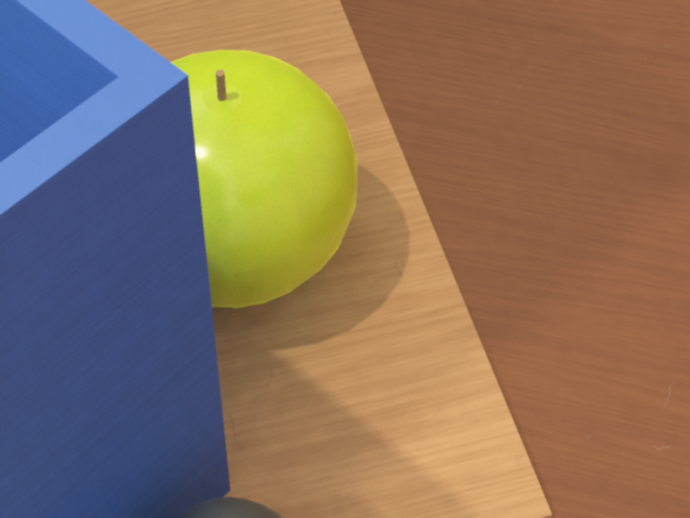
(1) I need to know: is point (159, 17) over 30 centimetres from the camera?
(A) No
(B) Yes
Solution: B
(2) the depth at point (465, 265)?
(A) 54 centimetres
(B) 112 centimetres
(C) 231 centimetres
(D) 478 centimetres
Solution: A
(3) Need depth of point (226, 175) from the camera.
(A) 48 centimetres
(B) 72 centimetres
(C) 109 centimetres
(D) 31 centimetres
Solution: A
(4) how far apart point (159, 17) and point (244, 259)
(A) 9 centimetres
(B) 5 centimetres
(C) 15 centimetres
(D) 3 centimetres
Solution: C
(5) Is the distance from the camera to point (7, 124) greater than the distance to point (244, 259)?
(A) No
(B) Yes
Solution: A
